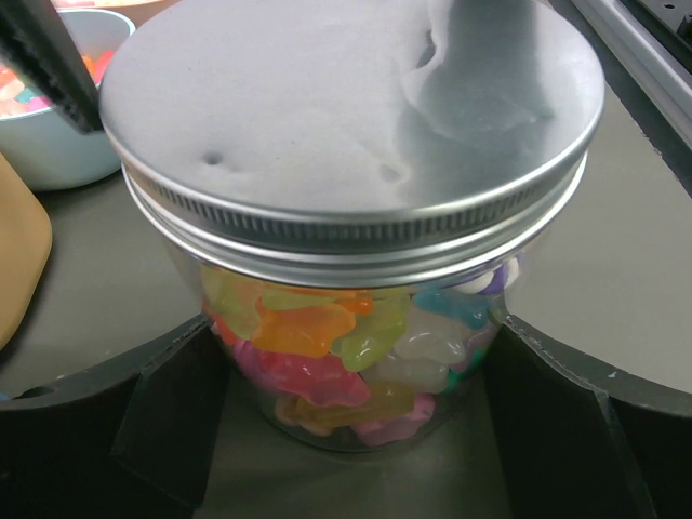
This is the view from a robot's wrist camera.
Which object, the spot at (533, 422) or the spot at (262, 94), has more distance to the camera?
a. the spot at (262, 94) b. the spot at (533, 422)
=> b. the spot at (533, 422)
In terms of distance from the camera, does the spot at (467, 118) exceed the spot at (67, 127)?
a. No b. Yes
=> a. No
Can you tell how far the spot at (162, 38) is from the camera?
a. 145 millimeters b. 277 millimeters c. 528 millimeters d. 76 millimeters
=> d. 76 millimeters
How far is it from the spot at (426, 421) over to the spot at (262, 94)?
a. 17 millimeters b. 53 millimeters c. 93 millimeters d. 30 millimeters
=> c. 93 millimeters
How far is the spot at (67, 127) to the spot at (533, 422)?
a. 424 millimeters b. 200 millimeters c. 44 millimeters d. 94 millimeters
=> b. 200 millimeters
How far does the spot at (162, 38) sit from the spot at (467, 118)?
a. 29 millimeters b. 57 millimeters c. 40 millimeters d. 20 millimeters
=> b. 57 millimeters
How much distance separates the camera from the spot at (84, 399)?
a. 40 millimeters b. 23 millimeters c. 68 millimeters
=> c. 68 millimeters
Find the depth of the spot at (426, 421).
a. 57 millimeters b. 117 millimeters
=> b. 117 millimeters
